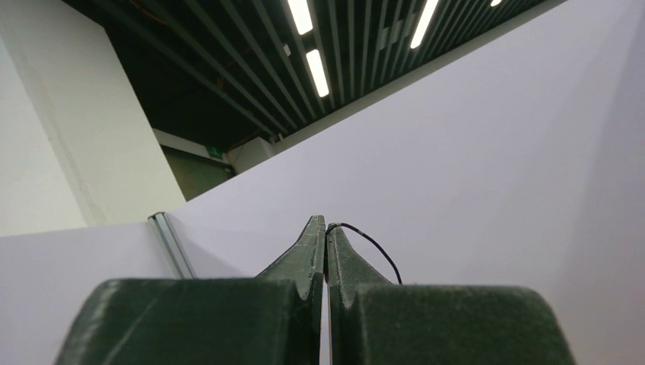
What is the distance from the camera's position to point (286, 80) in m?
2.997

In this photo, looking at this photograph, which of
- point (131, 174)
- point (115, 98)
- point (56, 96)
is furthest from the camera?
point (115, 98)

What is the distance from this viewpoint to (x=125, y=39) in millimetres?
1784

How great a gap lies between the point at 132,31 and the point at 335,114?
2709mm

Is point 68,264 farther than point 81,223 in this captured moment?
No

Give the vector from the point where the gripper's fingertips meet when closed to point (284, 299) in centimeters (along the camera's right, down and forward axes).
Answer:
(-0.4, -0.5, -11.2)

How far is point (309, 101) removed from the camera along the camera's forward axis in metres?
3.609

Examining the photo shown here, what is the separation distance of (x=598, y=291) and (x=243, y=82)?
2.633 m

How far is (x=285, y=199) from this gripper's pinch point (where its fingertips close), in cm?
58.0

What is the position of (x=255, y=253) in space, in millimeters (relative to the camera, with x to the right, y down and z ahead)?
(-160, 150, 725)

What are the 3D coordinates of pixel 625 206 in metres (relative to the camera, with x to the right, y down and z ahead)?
(0.613, 0.042, 0.669)

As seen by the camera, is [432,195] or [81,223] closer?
[432,195]

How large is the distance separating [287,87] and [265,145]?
0.995 m

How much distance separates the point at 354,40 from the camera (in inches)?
115.05

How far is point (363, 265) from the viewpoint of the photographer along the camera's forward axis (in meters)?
0.092

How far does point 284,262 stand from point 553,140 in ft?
2.527

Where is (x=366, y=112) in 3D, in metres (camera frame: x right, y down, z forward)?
(0.084, -0.160, 0.713)

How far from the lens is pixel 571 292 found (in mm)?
676

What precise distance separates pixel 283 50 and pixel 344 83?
1.270 meters

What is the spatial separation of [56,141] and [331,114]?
11.530ft

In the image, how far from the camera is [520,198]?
26.96 inches

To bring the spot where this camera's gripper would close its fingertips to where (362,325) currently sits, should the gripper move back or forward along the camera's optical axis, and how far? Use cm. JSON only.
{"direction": "back", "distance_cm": 11.3}

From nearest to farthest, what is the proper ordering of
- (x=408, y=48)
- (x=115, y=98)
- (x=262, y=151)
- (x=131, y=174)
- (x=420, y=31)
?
1. (x=131, y=174)
2. (x=115, y=98)
3. (x=420, y=31)
4. (x=408, y=48)
5. (x=262, y=151)

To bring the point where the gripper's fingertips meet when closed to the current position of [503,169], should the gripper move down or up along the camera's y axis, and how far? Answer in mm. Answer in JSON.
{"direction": "up", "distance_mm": 54}

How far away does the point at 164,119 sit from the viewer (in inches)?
104.93

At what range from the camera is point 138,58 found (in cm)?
195.9

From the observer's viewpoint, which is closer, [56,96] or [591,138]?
[591,138]
